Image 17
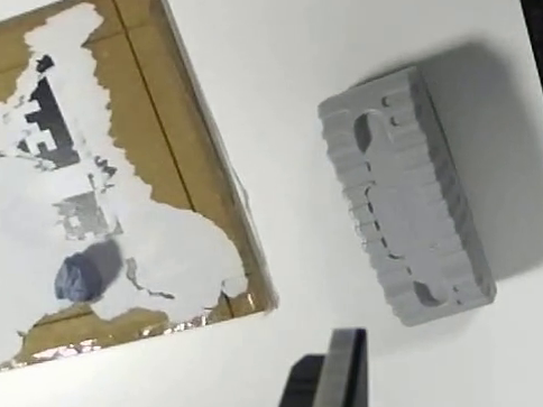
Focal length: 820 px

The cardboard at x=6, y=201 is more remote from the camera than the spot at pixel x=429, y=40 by 10.4 cm.
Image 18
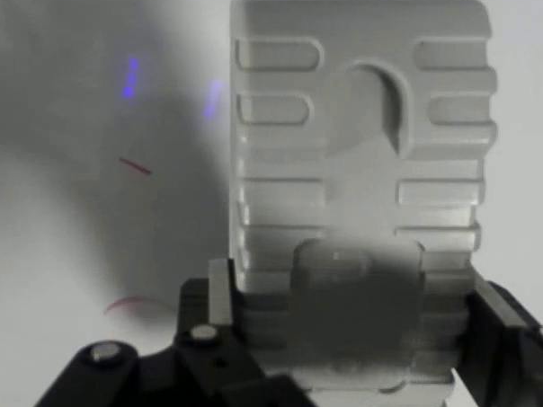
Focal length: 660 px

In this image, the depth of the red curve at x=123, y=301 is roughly 25.1 cm.
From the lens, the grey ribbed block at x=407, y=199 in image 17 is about 40.3 cm away.
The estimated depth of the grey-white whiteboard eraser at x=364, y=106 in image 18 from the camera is 13.4 cm.
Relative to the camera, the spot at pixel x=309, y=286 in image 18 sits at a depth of 14.1 cm.
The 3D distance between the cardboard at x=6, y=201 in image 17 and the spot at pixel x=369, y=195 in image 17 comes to 24.3 cm.
